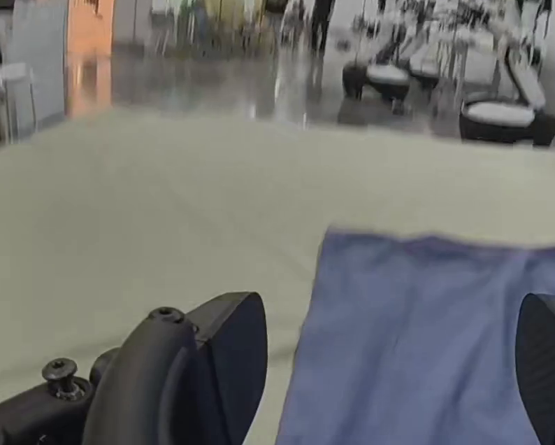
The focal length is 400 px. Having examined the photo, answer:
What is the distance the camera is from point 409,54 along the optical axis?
4.820 metres

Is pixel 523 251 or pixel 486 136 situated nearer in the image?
pixel 523 251

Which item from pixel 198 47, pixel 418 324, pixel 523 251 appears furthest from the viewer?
pixel 198 47

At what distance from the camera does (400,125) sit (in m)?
3.140

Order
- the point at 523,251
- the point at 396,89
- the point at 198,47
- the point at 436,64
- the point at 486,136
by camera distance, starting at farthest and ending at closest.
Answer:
the point at 198,47, the point at 436,64, the point at 396,89, the point at 486,136, the point at 523,251

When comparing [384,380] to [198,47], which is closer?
[384,380]

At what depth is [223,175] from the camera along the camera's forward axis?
2.684ft

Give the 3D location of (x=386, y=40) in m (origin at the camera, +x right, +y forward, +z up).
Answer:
(1.076, 3.646, 1.857)

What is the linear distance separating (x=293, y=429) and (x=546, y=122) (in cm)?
279.9

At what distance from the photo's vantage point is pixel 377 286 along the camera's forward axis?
0.491 metres

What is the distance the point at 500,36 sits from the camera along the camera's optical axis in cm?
221.2

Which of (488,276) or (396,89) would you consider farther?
(396,89)

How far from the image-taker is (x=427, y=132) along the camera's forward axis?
2969mm

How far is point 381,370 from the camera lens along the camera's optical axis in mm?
370

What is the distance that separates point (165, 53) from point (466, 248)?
7.386 m

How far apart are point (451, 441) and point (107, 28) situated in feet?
26.914

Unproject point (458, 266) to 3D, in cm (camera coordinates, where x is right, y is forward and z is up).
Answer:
(24.6, 51.9, -7.1)

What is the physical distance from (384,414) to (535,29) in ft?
9.131

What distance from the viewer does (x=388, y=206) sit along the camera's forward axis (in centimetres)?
71.4

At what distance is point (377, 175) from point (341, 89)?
4.083 m

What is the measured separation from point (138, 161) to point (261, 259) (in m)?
0.447

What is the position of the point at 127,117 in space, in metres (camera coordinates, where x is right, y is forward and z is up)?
(-0.478, 1.178, 0.295)

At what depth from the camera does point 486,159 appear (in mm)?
980
